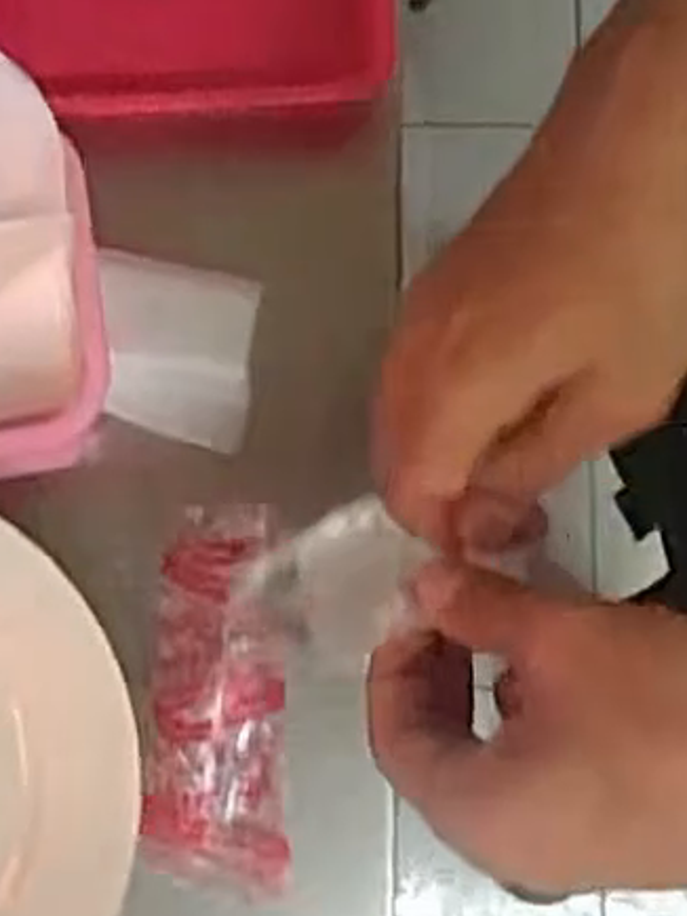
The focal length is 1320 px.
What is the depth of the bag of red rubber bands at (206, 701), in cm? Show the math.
Endpoints: (218, 510), (218, 882)
Physical span ≈ 14.4 cm
Apparent span = 882 - 510 = 372 px
Distance from the camera = focal length * physical span / apparent span = 1320 * 14.4 / 372 = 51.1 cm
